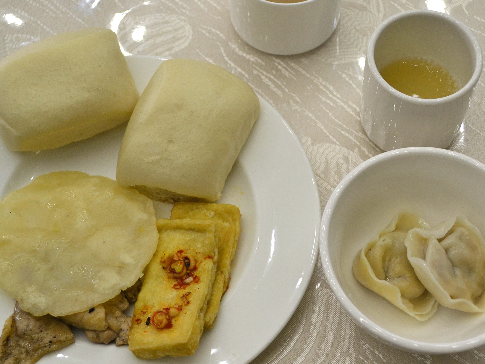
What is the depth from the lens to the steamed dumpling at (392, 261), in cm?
31.7
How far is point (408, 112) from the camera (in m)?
0.35
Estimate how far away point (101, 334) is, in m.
0.34
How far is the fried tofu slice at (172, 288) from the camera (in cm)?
33.7
